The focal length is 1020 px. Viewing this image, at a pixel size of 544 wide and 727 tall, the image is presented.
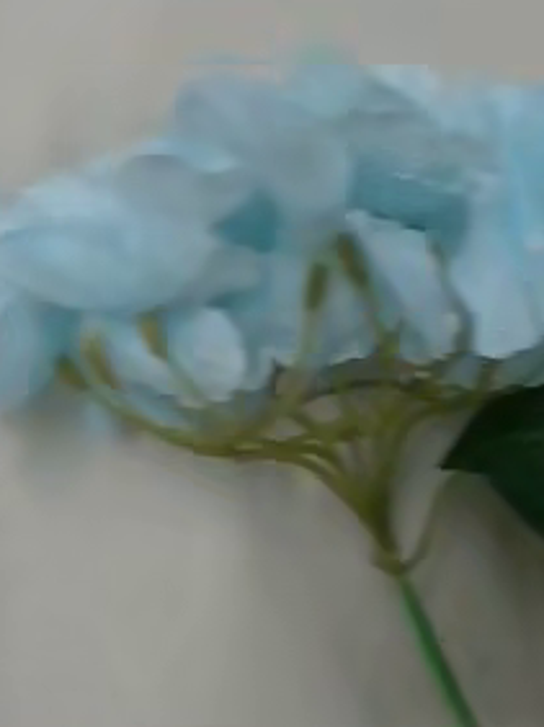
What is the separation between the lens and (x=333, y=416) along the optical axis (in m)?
0.25

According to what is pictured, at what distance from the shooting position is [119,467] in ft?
0.79

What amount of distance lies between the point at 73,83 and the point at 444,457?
0.418 feet

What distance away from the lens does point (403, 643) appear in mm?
250

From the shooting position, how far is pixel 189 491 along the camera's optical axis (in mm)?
243

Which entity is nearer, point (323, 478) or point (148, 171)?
point (148, 171)

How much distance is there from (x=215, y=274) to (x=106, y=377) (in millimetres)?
34

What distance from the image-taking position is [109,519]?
0.786ft

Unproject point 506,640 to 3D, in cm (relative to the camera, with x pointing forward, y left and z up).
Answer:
(25.5, -6.1, -7.2)

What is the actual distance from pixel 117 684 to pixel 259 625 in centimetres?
3.5

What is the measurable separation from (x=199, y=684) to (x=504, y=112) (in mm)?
148

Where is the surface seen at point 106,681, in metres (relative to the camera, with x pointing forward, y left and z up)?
(0.236, 0.038, -0.074)

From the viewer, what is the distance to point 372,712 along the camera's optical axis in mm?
247

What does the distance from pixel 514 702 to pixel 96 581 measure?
0.11 metres

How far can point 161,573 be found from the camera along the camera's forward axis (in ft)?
0.79

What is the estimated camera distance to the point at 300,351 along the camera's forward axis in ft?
0.68

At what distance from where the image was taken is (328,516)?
249 millimetres

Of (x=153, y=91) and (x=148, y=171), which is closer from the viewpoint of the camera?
(x=148, y=171)

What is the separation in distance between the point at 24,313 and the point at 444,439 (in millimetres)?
107

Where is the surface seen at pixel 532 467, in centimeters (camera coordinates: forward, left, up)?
(22.8, -6.0, -2.4)
